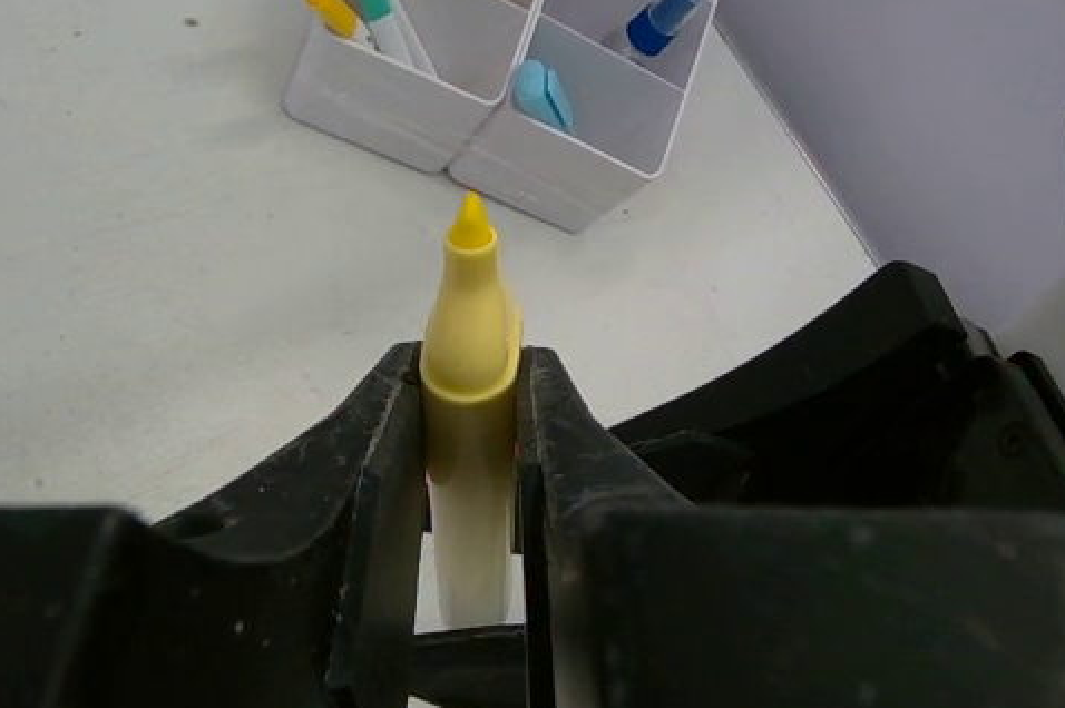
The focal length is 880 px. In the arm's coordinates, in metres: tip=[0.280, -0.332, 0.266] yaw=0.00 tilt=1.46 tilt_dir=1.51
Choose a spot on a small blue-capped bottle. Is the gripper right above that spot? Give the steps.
Small blue-capped bottle: pixel (649, 32)
Spot straight below the gripper: (179, 608)
Gap right in the picture ≈ 0.154 m
Gap up in the picture ≈ 0.278 m
Picture right, in the arm's axes = (cos(yaw), sin(yaw)) = (cos(0.00), sin(0.00)) = (1.000, 0.000)
Picture up, in the arm's axes = (-sin(yaw), cos(yaw)) = (0.000, 1.000)
Move = gap right × picture right + gap up × picture up = 0.154 × (1.000, 0.000) + 0.278 × (0.000, 1.000) = (0.154, 0.278) m
New position = tip + move = (0.280, -0.332) + (0.154, 0.278) = (0.434, -0.054) m
Distance to move = √(0.154² + 0.278²) = 0.318 m
Lined up (within 0.02 m)? 0.318 ≥ 0.02, so no
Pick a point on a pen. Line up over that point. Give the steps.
Pen: pixel (382, 25)
Spot straight below the gripper: (179, 608)
Gap right in the picture ≈ 0.024 m
Gap up in the picture ≈ 0.248 m
Picture right, in the arm's axes = (cos(yaw), sin(yaw)) = (cos(0.00), sin(0.00)) = (1.000, 0.000)
Picture up, in the arm's axes = (-sin(yaw), cos(yaw)) = (0.000, 1.000)
Move = gap right × picture right + gap up × picture up = 0.024 × (1.000, 0.000) + 0.248 × (0.000, 1.000) = (0.024, 0.248) m
New position = tip + move = (0.280, -0.332) + (0.024, 0.248) = (0.304, -0.084) m
Distance to move = √(0.024² + 0.248²) = 0.249 m
Already lined up (within 0.02 m)? 0.249 ≥ 0.02, so no
